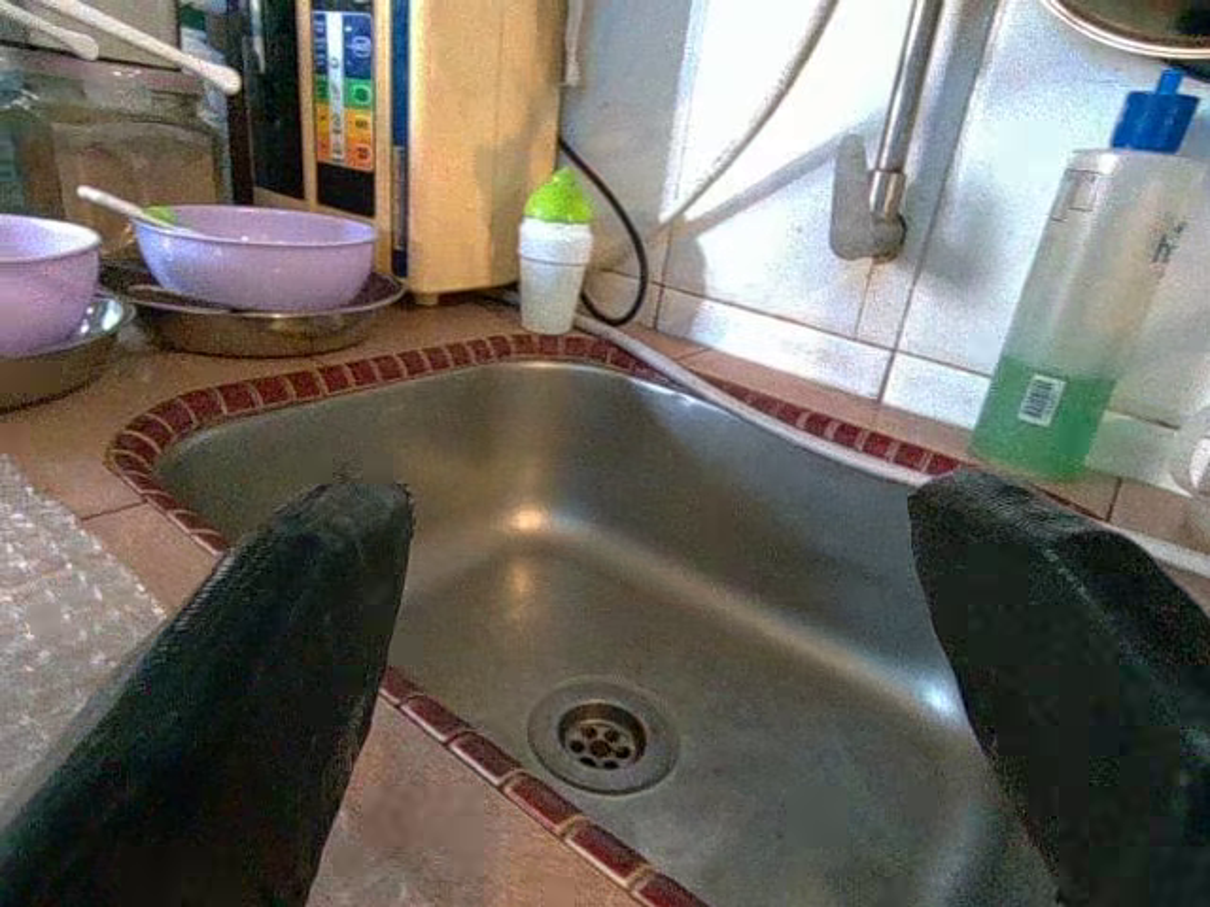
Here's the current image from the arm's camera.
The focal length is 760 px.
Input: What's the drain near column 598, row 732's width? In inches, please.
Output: about 3.2in
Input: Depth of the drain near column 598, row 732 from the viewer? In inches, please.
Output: about 17.1in
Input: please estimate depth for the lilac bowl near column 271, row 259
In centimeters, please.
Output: about 43.2cm
